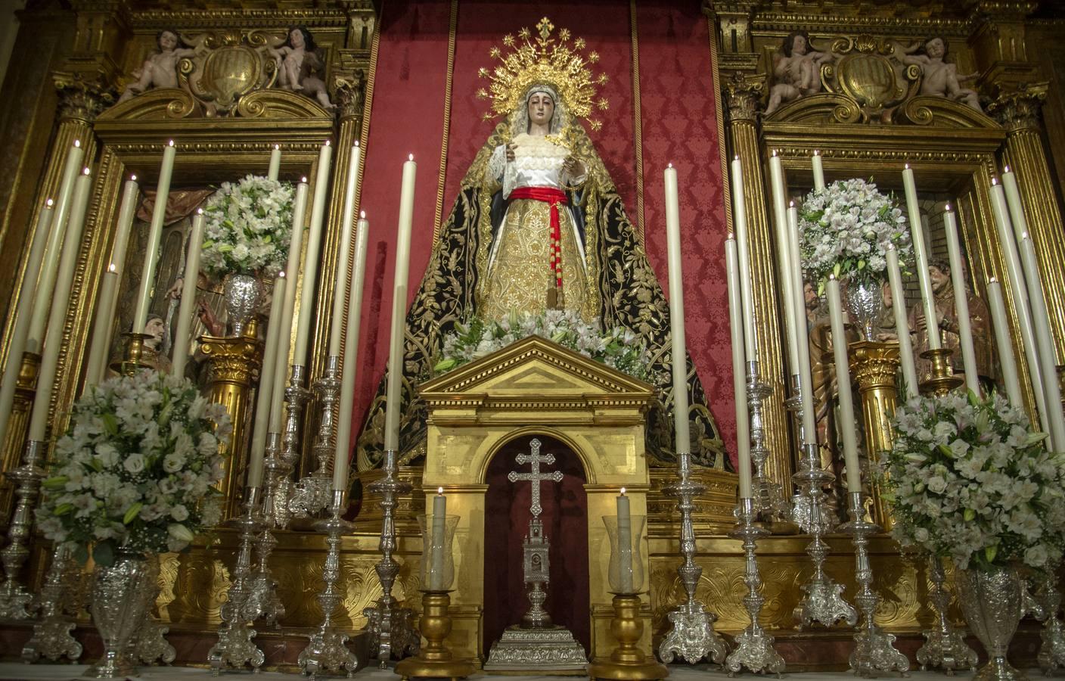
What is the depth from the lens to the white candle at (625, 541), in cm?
268.2
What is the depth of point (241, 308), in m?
4.422
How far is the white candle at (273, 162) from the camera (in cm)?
450.4
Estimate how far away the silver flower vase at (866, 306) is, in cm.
425.4
